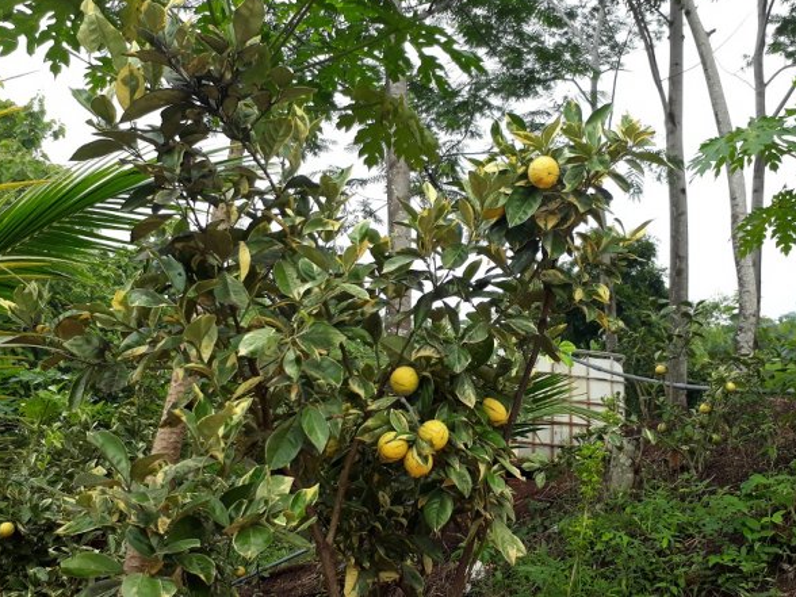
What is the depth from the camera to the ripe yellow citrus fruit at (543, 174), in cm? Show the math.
Opposite edges: (543, 155), (543, 190)
True size parallel to the image plane ≈ 8.0 cm
Size in the image = 190 - 155 = 35 px
Focal length ≈ 800 px
Depth = focal length × true size / size in the image = 800 × 8.0 / 35 = 182.9 cm
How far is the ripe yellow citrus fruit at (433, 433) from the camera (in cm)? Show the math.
Opposite edges: (422, 423), (446, 445)
True size parallel to the image plane ≈ 7.1 cm
Size in the image = √((446 - 422)² + (445 - 423)²) = 33 px
Depth = focal length × true size / size in the image = 800 × 7.1 / 33 = 172.1 cm
